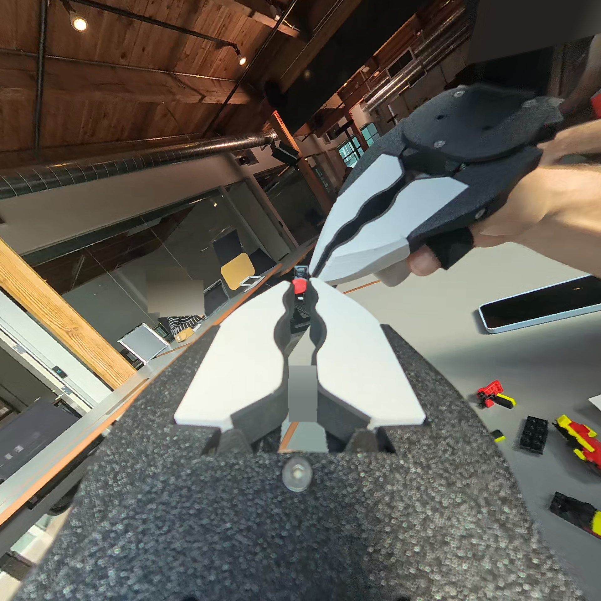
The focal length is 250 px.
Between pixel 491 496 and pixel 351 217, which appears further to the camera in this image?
pixel 351 217

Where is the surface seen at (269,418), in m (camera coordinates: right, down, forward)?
(-0.009, 0.033, 0.071)

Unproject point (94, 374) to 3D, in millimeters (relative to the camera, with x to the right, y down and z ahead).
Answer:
(-2410, 862, 2948)

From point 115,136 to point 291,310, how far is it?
5114 millimetres

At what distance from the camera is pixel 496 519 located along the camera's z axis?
47 millimetres

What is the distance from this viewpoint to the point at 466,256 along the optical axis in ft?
2.068

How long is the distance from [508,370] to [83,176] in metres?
3.717

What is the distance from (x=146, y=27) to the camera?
262.8 centimetres

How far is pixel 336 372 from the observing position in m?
0.076

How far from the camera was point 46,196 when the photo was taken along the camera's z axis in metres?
3.118

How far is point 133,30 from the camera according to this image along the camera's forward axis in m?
2.578

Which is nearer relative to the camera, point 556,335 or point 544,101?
point 544,101

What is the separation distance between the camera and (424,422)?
0.063m

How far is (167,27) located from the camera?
2.697 metres

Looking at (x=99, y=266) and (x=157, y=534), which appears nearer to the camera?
(x=157, y=534)

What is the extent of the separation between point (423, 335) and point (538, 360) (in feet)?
0.580

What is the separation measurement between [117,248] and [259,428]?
14.495 ft
